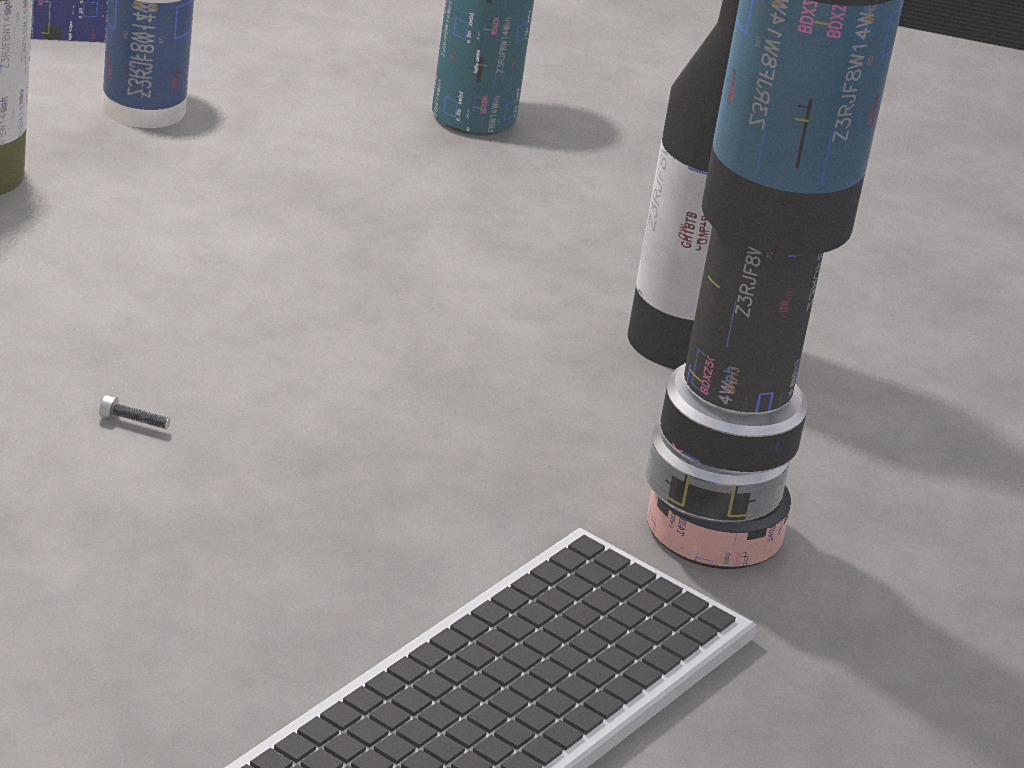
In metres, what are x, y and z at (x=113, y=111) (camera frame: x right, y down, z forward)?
(-0.293, -0.200, 2.156)

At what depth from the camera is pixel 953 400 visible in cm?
198.0

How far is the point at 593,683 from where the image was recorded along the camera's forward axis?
1644 mm

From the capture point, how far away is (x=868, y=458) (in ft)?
6.25

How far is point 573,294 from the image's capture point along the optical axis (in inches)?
80.05

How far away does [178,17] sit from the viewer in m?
2.12

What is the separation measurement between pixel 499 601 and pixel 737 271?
234 millimetres

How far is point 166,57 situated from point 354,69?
0.20 meters

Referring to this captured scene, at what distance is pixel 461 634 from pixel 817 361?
438 millimetres

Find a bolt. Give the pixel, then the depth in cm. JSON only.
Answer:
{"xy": [124, 411], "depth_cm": 182.3}

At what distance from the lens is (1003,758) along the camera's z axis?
1661 millimetres

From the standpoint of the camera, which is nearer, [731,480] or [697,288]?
[731,480]

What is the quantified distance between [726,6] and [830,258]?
320mm

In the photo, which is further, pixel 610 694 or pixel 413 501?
pixel 413 501

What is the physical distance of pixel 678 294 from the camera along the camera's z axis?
1.94 metres

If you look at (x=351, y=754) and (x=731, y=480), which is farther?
(x=731, y=480)

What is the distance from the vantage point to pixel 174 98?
2154 millimetres

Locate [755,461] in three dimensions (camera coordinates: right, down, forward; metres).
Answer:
(0.144, 0.046, 1.734)
